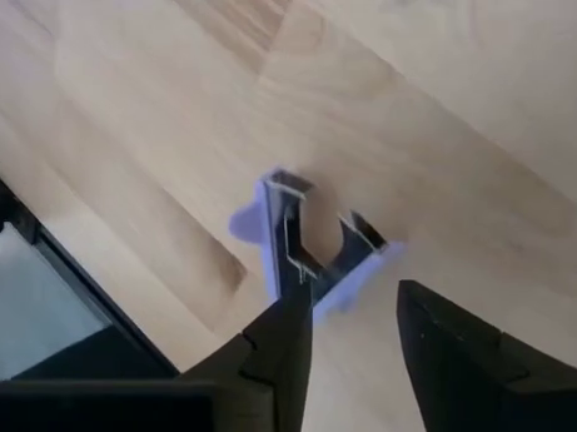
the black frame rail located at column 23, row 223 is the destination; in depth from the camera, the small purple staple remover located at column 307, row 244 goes farther
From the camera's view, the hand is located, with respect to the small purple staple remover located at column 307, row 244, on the right.
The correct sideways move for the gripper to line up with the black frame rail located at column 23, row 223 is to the left.
